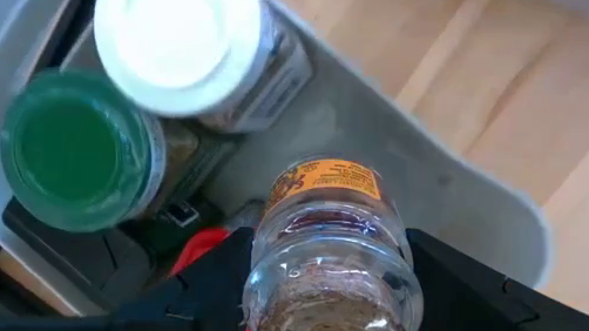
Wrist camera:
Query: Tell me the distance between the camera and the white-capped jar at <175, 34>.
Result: 9.4 cm
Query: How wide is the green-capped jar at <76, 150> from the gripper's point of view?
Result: 4.8 cm
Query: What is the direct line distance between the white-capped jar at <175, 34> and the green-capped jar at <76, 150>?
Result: 4.3 cm
